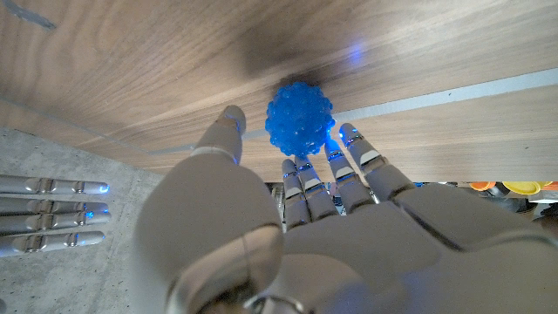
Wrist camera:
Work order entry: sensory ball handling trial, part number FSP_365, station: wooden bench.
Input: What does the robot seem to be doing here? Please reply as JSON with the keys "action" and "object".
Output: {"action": "grasping", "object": "blue bumpy ball"}
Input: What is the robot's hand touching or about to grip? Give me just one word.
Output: Ball
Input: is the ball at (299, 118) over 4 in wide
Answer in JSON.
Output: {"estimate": false}
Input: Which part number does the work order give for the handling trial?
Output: The part number given is FSP_365.
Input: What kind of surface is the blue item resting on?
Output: A wooden tabletop
